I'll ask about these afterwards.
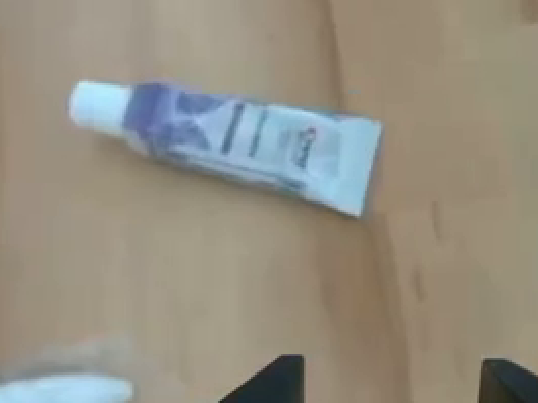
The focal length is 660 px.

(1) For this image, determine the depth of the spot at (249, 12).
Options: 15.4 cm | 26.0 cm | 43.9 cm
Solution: 26.0 cm
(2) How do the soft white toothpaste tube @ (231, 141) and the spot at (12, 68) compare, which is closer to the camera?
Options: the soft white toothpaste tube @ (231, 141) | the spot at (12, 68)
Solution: the soft white toothpaste tube @ (231, 141)
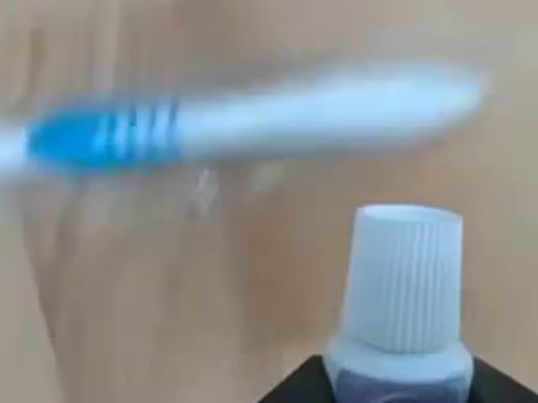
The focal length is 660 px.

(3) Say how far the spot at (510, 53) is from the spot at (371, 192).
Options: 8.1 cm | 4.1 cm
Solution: 4.1 cm
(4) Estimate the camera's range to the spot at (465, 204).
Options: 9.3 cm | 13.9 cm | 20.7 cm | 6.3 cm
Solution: 13.9 cm
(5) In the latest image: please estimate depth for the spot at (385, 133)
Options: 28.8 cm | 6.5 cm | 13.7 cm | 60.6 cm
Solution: 13.7 cm
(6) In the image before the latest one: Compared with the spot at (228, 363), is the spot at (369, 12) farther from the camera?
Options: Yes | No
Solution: Yes
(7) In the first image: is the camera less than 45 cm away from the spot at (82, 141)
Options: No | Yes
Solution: Yes
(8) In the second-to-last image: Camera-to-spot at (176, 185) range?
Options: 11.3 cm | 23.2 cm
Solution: 23.2 cm
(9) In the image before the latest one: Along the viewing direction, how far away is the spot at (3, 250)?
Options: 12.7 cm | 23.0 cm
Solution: 23.0 cm
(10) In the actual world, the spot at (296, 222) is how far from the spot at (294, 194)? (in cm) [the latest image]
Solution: 0.6 cm.
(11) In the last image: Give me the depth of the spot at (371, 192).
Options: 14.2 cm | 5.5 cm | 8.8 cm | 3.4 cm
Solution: 14.2 cm
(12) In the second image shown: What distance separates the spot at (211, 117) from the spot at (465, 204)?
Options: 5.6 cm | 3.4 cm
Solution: 5.6 cm
